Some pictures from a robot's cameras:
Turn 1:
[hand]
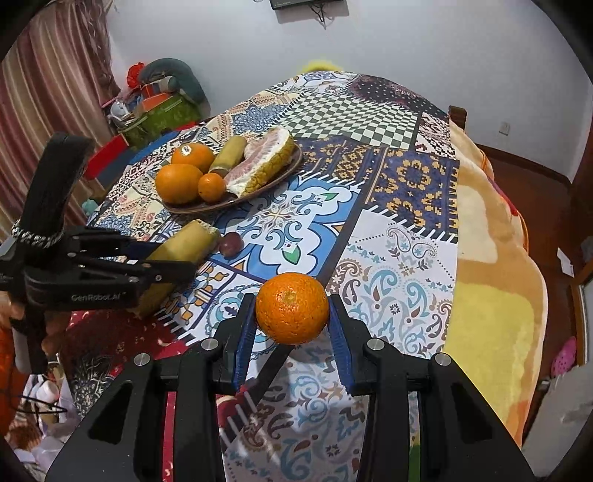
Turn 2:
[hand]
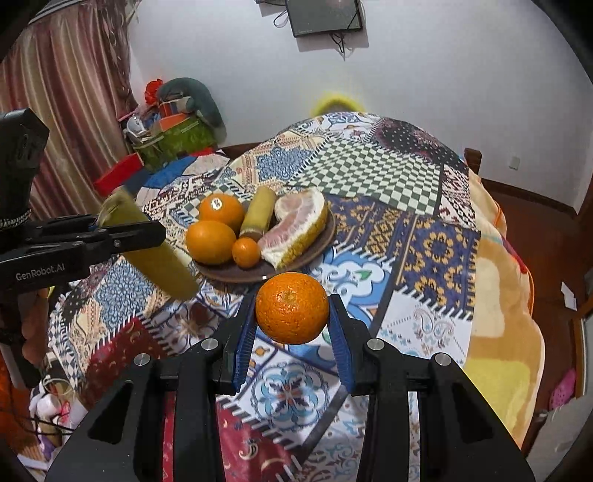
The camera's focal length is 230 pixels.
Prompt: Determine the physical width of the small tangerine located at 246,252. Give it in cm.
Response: 3.1 cm.

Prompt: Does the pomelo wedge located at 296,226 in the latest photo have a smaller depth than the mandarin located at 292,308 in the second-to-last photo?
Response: No.

